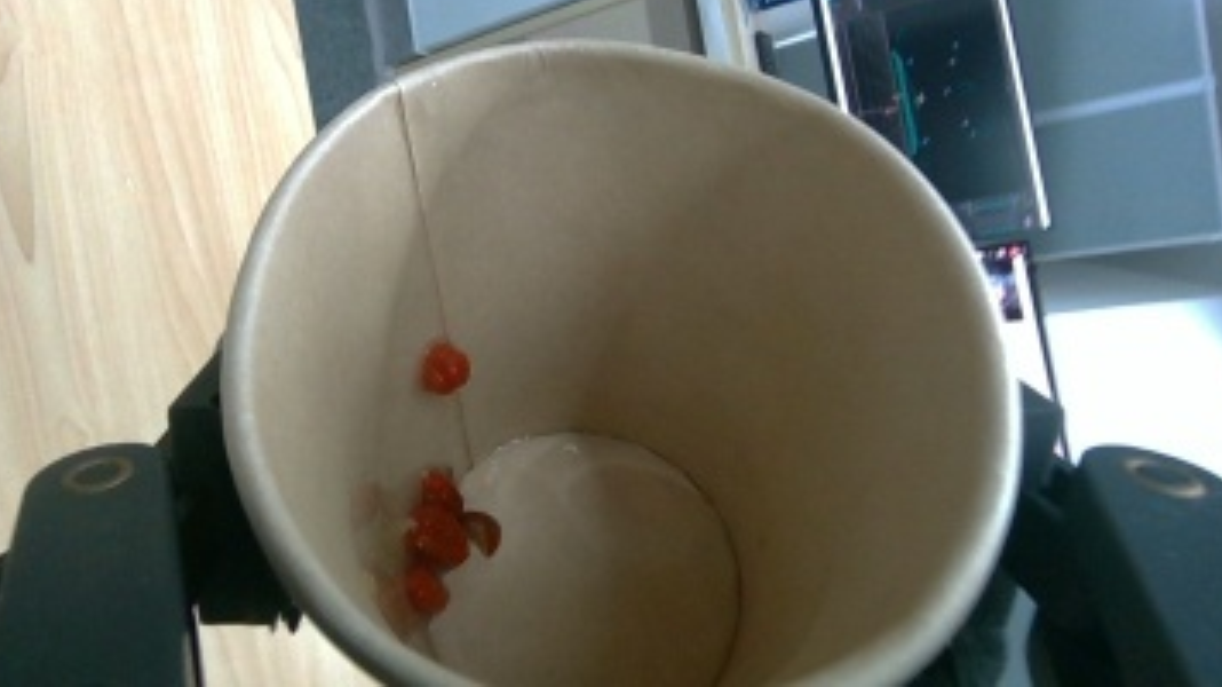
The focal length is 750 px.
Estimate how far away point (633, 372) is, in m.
0.134
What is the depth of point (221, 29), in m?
0.403
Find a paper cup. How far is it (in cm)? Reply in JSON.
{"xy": [629, 362], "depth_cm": 13.3}
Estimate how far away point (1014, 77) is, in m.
1.526
